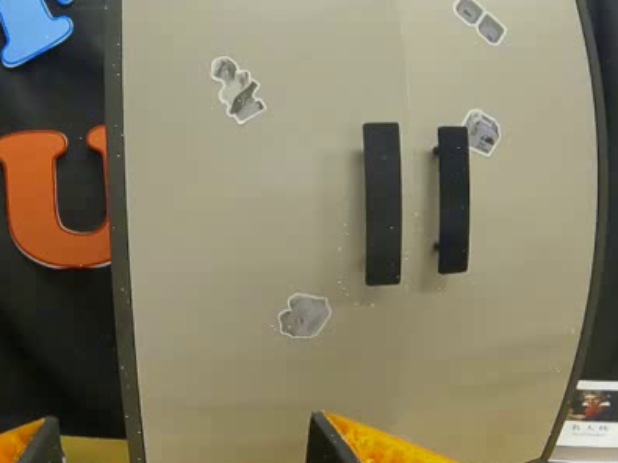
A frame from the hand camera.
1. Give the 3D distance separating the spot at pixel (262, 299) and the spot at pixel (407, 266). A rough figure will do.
Around 0.13 m, point to point.
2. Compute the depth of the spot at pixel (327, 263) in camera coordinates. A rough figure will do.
Around 0.42 m.
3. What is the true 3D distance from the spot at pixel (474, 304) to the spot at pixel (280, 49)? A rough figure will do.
That's roughly 0.32 m.
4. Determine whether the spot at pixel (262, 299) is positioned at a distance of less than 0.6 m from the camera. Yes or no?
yes
